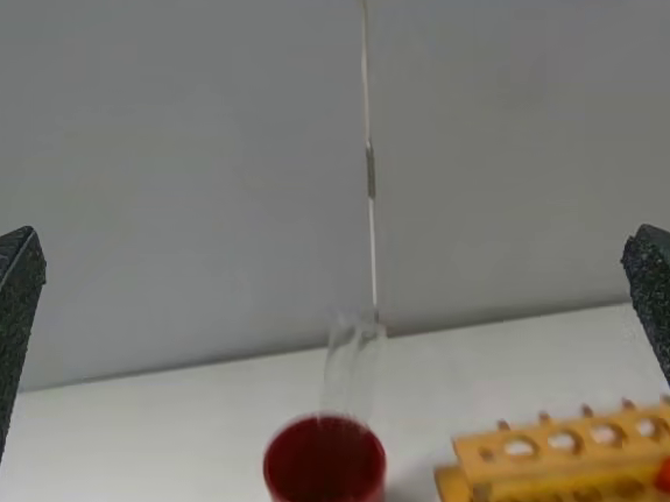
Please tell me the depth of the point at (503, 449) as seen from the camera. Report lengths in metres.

0.500 m

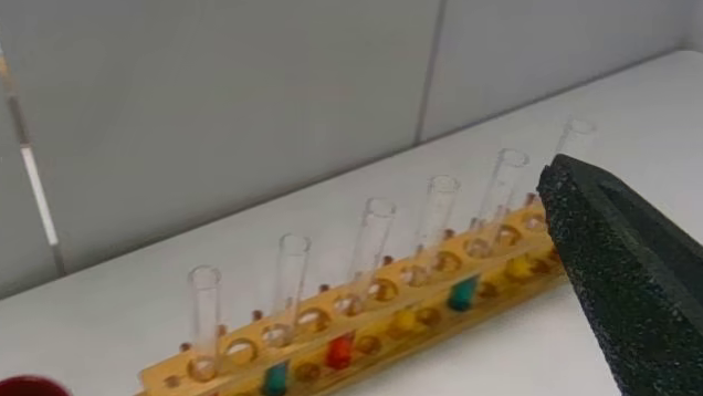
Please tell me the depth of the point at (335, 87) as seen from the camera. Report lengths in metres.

0.683 m

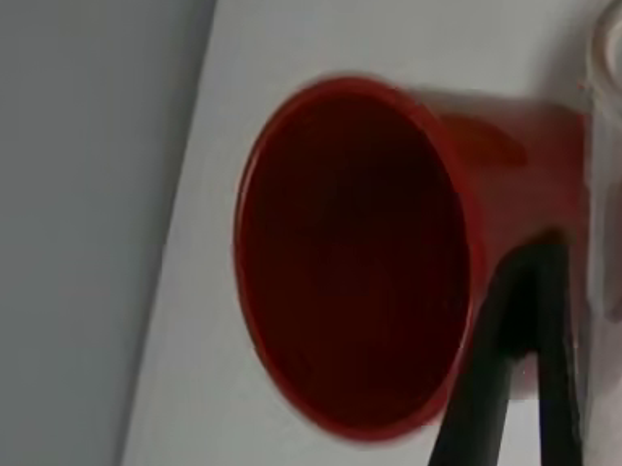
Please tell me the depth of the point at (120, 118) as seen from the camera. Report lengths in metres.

0.435 m

